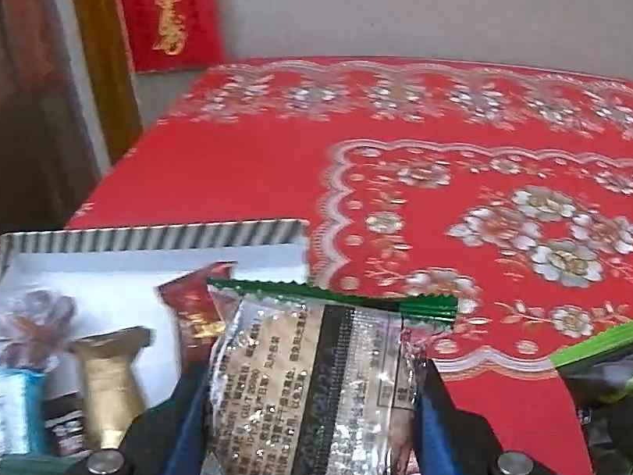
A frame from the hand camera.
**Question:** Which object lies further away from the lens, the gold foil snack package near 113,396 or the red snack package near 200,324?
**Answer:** the red snack package

